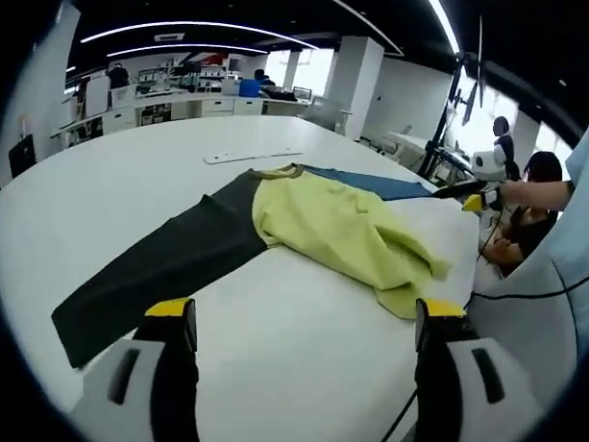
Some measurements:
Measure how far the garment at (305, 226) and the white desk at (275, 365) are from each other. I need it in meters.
Just about 0.191 m.

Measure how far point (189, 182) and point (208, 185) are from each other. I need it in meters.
Just about 0.045 m.

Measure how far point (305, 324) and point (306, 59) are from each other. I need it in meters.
Just about 6.693 m.

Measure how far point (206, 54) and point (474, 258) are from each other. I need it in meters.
Just about 7.375 m.

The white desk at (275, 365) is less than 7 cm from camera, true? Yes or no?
no

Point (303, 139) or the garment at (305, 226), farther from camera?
I think point (303, 139).

